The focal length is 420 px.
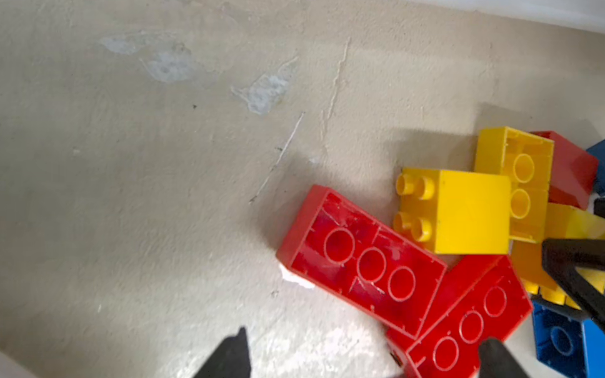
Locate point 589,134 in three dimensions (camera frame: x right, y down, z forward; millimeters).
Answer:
(174, -30, 232)

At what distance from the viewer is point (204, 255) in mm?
177

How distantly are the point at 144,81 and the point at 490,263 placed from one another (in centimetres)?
16.3

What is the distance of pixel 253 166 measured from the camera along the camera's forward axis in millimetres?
179

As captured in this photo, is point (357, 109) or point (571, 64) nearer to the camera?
point (357, 109)

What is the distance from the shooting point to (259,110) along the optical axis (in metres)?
0.177

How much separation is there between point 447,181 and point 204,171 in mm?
98

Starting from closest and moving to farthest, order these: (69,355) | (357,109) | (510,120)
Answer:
(69,355)
(357,109)
(510,120)

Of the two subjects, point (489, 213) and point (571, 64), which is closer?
point (489, 213)

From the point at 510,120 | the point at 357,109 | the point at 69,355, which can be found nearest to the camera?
the point at 69,355

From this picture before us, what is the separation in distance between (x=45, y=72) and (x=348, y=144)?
115mm

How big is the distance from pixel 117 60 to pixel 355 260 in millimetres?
114

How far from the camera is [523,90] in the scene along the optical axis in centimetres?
21.5

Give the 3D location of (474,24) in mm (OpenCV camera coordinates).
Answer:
(91, -81, 204)

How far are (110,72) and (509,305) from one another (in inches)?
7.67

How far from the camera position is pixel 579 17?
0.179 m

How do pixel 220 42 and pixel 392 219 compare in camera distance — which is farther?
pixel 392 219

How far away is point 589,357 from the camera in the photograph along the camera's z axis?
199 mm

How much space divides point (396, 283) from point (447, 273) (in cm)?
3.5

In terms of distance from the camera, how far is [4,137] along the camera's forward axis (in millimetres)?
155

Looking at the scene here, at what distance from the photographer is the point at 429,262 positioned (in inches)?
7.15

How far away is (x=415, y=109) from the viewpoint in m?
0.198

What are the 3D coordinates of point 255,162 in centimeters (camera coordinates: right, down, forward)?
(-1.9, -1.1, 17.9)
